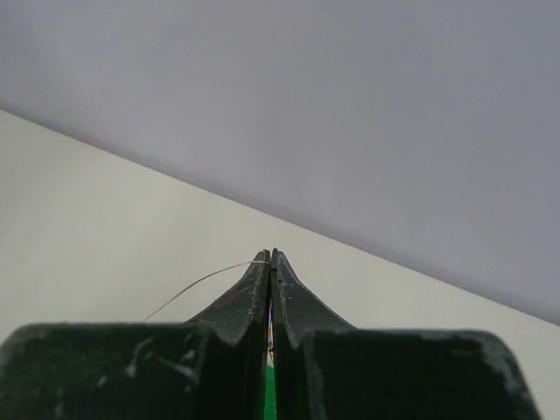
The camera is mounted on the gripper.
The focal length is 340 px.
- The spot at column 112, row 221 is how far from the camera? Use centimeters. Return JSON.
- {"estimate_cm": 47.3}
- Compared with the spot at column 133, row 152, is the spot at column 331, row 33 closer to the camera? Return JSON.
- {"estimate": true}
- What distance separates the spot at column 41, row 149 from the camera? Use centimeters. Return JSON.
- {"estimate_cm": 53.2}
- Depth check: is the spot at column 171, row 288 in front of the spot at column 505, row 52 from the camera's point of view? Return JSON.
- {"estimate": false}
- How far is the spot at column 437, row 41 from the spot at column 505, row 52? Use centimeters. Return JSON.
- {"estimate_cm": 5.5}
- What distance is the spot at column 437, row 41 from the camera at? Use centimeters. Return JSON.
- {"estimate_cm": 29.8}
- Can you measure the spot at column 331, row 33 to the spot at column 41, row 149? Use centimeters. Return JSON.
- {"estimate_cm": 47.7}
